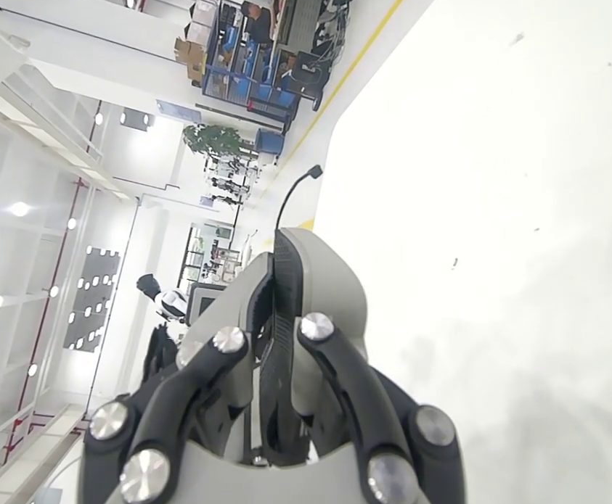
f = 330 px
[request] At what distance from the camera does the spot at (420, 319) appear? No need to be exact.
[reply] 34 cm
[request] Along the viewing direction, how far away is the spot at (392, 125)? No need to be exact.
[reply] 50 cm
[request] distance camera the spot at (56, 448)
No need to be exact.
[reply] 572 cm
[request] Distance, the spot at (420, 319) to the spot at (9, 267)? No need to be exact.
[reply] 750 cm
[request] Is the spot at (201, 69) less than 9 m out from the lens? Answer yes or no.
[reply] Yes
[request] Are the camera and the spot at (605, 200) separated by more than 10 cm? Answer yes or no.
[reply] Yes
